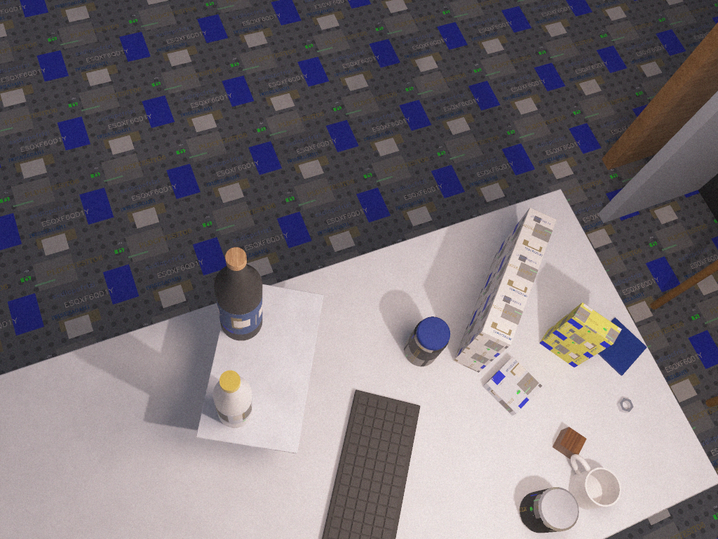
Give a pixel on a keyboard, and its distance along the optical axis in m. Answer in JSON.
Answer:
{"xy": [372, 469], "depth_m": 1.326}

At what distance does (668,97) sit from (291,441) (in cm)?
182.4

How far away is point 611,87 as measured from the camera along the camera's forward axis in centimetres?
294.4

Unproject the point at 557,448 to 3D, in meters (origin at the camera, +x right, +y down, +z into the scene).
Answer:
(0.386, 0.348, 1.390)

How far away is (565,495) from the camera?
4.134 ft

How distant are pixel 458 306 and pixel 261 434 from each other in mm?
499

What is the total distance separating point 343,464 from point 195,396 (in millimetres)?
306

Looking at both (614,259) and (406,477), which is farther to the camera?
(614,259)

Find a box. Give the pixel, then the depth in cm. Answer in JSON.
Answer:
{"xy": [512, 386], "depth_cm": 140.9}

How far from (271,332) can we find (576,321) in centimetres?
56.3

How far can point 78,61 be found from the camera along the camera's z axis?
2674mm

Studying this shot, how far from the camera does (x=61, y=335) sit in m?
2.287

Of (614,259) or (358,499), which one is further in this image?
(614,259)

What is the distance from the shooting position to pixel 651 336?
8.352 feet

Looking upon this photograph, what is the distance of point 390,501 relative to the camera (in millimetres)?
1309

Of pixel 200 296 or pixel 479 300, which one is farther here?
pixel 200 296

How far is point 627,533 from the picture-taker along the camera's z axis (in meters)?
2.277

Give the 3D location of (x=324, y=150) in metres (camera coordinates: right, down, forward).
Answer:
(-0.130, -0.444, 2.663)

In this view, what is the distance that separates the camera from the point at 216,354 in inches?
50.15
